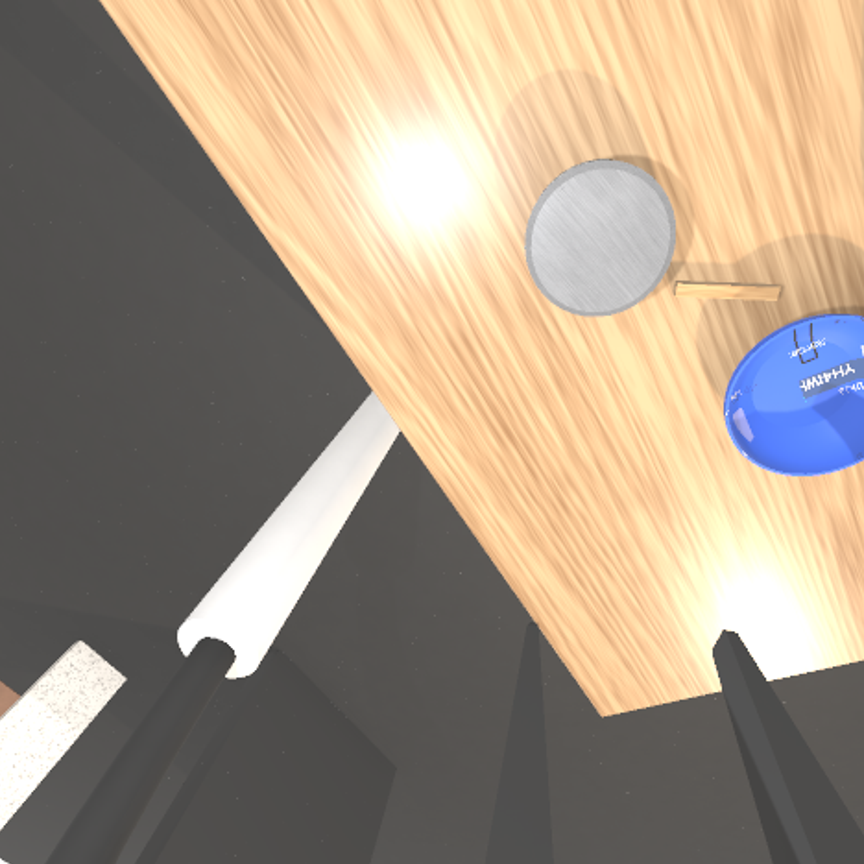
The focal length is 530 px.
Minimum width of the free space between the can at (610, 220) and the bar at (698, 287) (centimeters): 1.5
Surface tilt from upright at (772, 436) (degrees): 57
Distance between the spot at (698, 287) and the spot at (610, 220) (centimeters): 7.7
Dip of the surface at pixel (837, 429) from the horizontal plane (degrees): 34
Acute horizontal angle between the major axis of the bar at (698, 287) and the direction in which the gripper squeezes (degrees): 1
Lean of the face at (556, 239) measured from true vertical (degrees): 90
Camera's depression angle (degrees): 59
